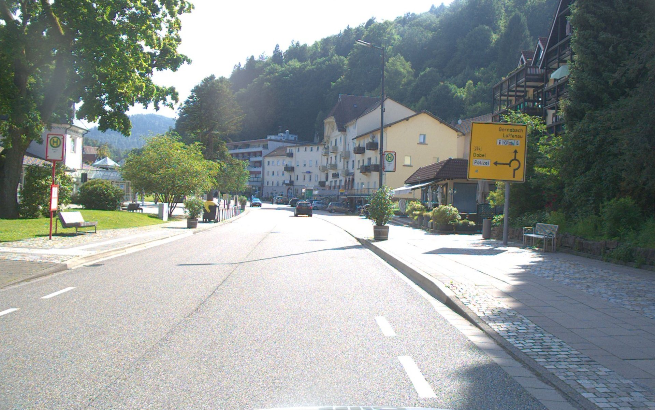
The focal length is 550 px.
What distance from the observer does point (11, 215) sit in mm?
25791

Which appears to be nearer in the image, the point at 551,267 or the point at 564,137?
the point at 551,267

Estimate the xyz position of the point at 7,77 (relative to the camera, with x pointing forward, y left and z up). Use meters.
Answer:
(23.15, 13.68, 4.96)

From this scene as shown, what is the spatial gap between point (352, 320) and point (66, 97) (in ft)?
92.7

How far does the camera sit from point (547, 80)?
45995 millimetres

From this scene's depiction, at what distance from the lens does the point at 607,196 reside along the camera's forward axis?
17.7m

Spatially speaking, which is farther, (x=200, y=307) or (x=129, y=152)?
(x=129, y=152)

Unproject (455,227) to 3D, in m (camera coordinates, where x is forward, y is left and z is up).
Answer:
(28.44, -6.36, -1.25)

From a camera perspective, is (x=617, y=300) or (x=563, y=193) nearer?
(x=617, y=300)

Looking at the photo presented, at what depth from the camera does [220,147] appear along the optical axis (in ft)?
243

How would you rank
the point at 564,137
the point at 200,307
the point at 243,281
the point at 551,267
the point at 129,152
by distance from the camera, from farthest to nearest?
the point at 129,152 > the point at 564,137 > the point at 551,267 > the point at 243,281 > the point at 200,307

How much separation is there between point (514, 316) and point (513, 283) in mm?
2534

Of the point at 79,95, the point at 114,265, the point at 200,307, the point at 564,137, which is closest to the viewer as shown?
the point at 200,307

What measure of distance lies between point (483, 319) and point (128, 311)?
4841 millimetres

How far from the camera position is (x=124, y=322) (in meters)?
7.00

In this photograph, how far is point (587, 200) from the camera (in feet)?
60.6

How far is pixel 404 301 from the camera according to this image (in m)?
8.58

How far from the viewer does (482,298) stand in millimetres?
8468

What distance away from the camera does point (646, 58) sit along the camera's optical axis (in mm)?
13132

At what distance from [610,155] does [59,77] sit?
24.3 metres

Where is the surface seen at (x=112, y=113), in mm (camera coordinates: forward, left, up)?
(34915, 13973, 5327)

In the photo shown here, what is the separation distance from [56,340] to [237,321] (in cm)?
210

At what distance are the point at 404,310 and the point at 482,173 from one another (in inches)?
509
